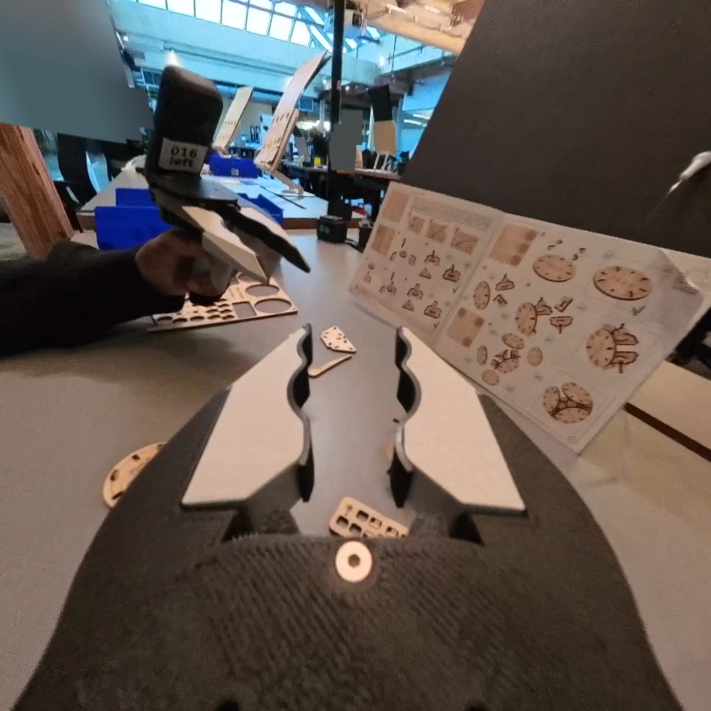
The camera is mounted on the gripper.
Find the real distance, not the image one, between the spot at pixel (103,623) and the cut-out wooden sheet at (230,311). In m, please. Round it. About 0.41 m
Camera distance of the cut-out wooden sheet at (230,311), in m? Round it. About 0.42 m
Let me know the depth of the wooden pointer at (328,365). In m, please. Round it. About 0.33 m
Find the distance between the wooden pointer at (328,365) and the triangular plate at (338,339). In m, please. Round it. About 0.06 m
Taking 0.55 m as the threshold, is the spot at pixel (326,448) beyond it from the camera? No
Please identify which of the triangular plate at (338,339) and the spot at pixel (103,623) is nearest the camera. The spot at pixel (103,623)
